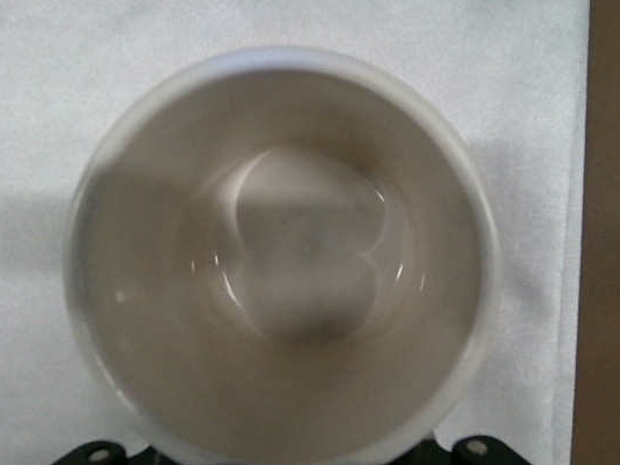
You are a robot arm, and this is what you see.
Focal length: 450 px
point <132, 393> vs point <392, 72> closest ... Point <132, 393>
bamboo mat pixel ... No bamboo mat in this image
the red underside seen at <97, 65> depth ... Can't see any red underside
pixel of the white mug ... <283, 266>
